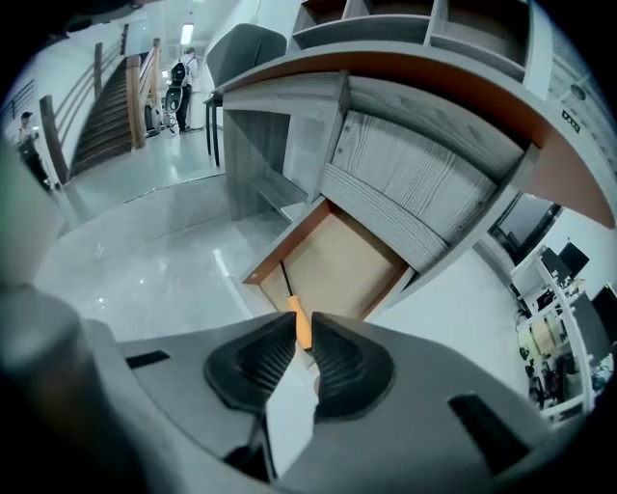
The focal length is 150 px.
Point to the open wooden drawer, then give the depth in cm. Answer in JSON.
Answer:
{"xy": [340, 256], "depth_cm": 26.9}

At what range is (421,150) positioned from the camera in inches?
4.55

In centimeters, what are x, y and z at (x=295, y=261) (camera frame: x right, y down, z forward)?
(-2.5, 3.7, 29.4)

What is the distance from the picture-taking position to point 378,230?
192 millimetres

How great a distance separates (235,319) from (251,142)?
81.0 cm

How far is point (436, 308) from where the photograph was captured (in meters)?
0.277

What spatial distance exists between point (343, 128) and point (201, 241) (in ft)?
2.794

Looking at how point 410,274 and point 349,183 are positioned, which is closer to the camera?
point 410,274

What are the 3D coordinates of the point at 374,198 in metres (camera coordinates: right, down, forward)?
(0.089, -0.061, 0.179)

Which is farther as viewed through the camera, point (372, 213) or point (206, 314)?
point (206, 314)

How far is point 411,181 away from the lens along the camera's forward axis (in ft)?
0.454

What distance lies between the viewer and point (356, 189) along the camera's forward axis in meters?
0.194

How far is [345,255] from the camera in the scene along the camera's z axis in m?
0.267

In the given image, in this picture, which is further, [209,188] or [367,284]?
[209,188]

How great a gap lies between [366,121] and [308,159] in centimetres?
61.2

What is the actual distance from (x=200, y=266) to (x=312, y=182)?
0.692 metres

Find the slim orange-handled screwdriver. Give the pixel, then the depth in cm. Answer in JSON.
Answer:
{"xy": [300, 309], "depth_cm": 25.2}

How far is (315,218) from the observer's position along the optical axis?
27.7 centimetres

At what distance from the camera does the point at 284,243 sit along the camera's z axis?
26.2 cm
